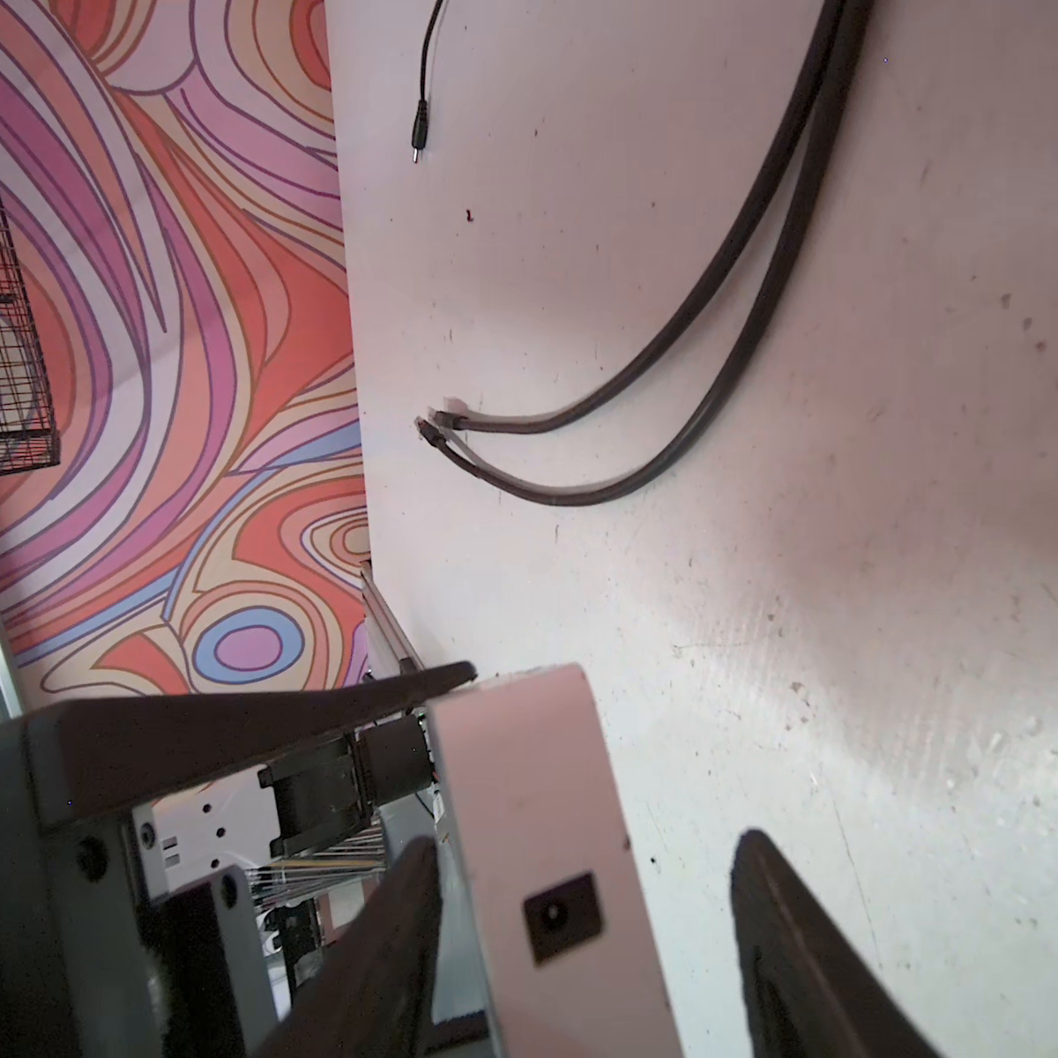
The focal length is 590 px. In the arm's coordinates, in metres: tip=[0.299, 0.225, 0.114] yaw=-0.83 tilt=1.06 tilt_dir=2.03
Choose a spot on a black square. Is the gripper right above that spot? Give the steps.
Black square: pixel (561, 915)
Spot straight below the gripper: (927, 697)
Offset right in the image ≈ 0.013 m (measured parallel to the ground, though from here the point appears left of the landing spot)
Offset up in the image ≈ 0.005 m (measured parallel to the ground, though from here the point appears below the landing spot)
Image right, in the arm's axes = (cos(yaw), sin(yaw)) = (cos(-0.83), sin(-0.83)) = (0.675, -0.738)
Image up, in the arm's axes = (-sin(yaw), cos(yaw)) = (0.738, 0.675)
Move = offset right * image right + offset up * image up = 0.013 * (0.675, -0.738) + 0.005 * (0.738, 0.675) = (0.012, -0.006) m
Goal = tip + move = (0.299, 0.225) + (0.012, -0.006) = (0.311, 0.219) m
Length of the move = sqrt(0.012^2 + (-0.006)^2) = 0.013 m
Lined up (within 0.02 m)? 0.013 < 0.02, so yes
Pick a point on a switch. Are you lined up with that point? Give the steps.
Switch: pixel (534, 787)
Spot straight below the gripper: (927, 697)
Offset right in the image ≈ 0.006 m (measured parallel to the ground, though from here the point appears left of the landing spot)
Offset up in the image ≈ 0.019 m (measured parallel to the ground, though from here the point appears below the landing spot)
Image right, in the arm's axes = (cos(yaw), sin(yaw)) = (cos(-0.83), sin(-0.83)) = (0.675, -0.738)
Image up, in the arm's axes = (-sin(yaw), cos(yaw)) = (0.738, 0.675)
Move = offset right * image right + offset up * image up = 0.006 * (0.675, -0.738) + 0.019 * (0.738, 0.675) = (0.018, 0.008) m
Goal = tip + move = (0.299, 0.225) + (0.018, 0.008) = (0.317, 0.233) m
Length of the move = sqrt(0.018^2 + 0.008^2) = 0.01970 m
Lined up (within 0.02 m)? 0.01970 < 0.02, so yes
